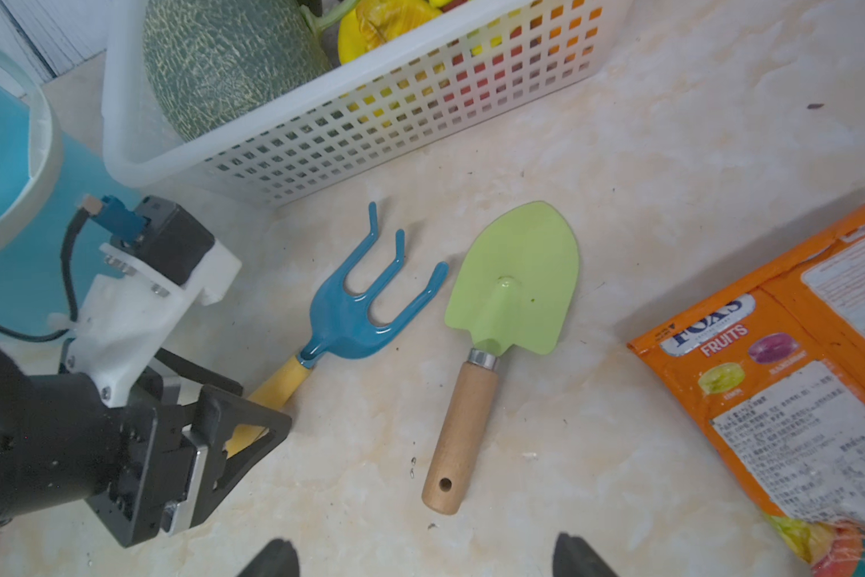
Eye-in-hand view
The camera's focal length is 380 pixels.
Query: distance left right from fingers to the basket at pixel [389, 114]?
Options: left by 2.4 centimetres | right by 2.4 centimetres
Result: left by 2.4 centimetres
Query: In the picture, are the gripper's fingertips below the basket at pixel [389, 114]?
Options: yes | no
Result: yes
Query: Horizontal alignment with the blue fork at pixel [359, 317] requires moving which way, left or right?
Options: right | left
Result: left
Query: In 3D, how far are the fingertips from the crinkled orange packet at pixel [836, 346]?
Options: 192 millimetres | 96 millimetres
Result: 192 millimetres
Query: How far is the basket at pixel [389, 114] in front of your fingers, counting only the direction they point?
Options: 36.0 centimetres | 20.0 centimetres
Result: 20.0 centimetres
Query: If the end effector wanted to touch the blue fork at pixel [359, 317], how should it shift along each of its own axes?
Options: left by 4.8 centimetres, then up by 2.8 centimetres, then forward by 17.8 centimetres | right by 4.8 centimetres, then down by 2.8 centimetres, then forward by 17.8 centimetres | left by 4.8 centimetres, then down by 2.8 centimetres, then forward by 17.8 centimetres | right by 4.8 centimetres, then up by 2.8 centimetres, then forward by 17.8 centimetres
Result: left by 4.8 centimetres, then down by 2.8 centimetres, then forward by 17.8 centimetres
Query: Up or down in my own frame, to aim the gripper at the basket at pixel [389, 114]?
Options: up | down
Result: up
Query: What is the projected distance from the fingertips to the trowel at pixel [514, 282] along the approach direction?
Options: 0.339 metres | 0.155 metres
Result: 0.155 metres
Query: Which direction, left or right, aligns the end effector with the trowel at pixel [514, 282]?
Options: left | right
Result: right
